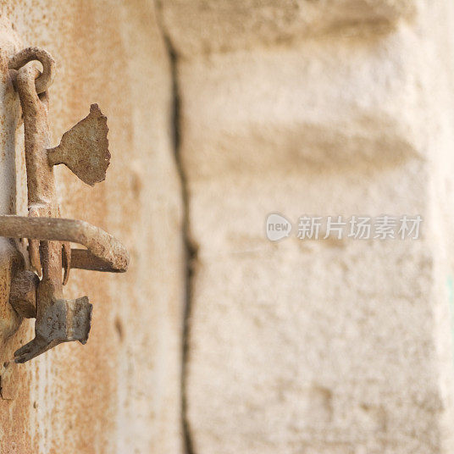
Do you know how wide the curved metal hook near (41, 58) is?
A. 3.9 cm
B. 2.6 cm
B. 2.6 cm
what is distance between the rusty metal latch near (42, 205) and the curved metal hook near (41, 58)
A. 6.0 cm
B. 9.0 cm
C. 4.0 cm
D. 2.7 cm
B. 9.0 cm
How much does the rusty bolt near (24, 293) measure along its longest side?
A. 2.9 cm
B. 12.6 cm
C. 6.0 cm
A. 2.9 cm
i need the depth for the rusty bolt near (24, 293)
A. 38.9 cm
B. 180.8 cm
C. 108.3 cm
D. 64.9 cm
D. 64.9 cm
